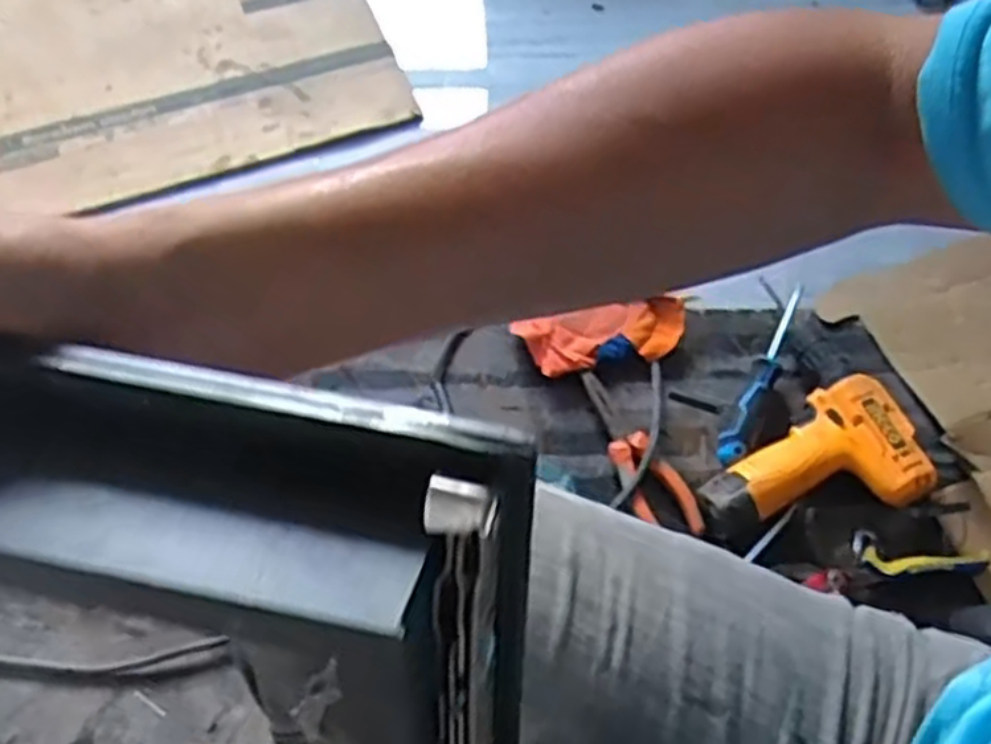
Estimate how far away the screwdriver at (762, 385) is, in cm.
86.9
